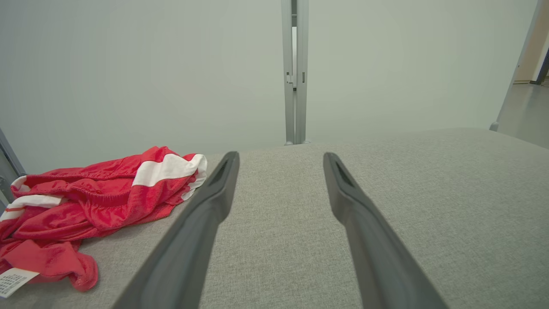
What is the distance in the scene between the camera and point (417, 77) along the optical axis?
0.795m

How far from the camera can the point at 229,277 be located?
22.0 centimetres

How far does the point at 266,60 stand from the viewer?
704 mm

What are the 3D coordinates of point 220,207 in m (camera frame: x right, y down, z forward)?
(-0.021, 0.023, 0.079)

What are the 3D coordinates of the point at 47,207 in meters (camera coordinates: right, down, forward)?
(-0.300, 0.081, 0.260)

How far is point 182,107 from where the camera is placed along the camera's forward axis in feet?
2.384

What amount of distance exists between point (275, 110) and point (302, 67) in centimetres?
17.9

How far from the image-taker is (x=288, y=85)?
747mm

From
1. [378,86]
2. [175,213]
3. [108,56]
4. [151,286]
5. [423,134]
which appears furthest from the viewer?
[378,86]

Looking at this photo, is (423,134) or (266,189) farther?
(423,134)

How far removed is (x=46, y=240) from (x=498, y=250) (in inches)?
21.16

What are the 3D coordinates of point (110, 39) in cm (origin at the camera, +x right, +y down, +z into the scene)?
(-49.5, -32.6, 61.3)

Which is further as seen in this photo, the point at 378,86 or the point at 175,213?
the point at 378,86

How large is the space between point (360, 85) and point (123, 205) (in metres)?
0.785

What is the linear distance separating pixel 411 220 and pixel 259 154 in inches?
11.95

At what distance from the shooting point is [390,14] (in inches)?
27.10

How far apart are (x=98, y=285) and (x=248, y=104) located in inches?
24.70

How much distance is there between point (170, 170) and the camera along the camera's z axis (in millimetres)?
312

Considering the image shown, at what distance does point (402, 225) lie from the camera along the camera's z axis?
26.6 cm

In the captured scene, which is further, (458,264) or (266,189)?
(266,189)

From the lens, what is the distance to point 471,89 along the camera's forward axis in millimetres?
854

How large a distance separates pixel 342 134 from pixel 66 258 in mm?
830

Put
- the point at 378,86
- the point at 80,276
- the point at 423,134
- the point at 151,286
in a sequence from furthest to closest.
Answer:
the point at 378,86, the point at 423,134, the point at 80,276, the point at 151,286
